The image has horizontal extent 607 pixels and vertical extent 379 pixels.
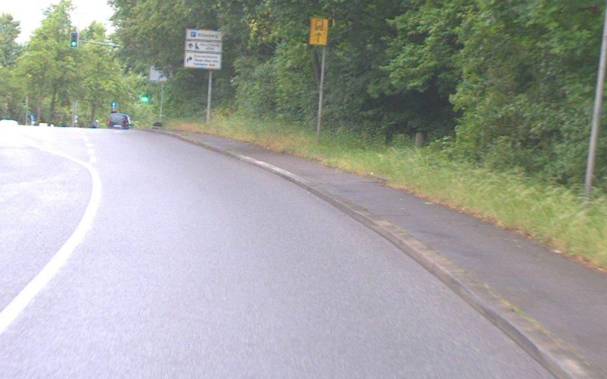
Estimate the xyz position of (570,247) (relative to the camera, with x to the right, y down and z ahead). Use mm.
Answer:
(2515, 544, 19680)

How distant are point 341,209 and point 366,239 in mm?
5615

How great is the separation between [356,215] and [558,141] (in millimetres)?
5873

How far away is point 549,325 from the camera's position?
13.2 meters

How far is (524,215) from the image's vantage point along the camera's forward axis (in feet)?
74.6

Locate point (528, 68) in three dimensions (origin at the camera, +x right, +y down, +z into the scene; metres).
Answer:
(3.44, -1.84, 31.90)

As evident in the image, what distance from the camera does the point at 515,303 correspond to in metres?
14.6

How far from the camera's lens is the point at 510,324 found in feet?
45.2

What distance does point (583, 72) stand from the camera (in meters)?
29.3

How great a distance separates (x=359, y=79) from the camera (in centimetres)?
5197

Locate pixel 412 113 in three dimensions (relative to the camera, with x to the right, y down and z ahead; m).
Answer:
(2.62, -1.82, 50.04)

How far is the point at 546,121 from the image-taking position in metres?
31.5

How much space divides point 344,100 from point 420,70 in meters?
11.5

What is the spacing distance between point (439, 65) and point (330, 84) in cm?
1374

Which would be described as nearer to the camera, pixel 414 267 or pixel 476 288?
pixel 476 288

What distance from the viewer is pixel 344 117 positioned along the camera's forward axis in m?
56.8

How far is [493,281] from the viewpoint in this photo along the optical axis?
16.2 metres

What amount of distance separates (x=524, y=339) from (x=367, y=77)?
39.1 metres

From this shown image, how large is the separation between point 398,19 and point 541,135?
19.9 metres
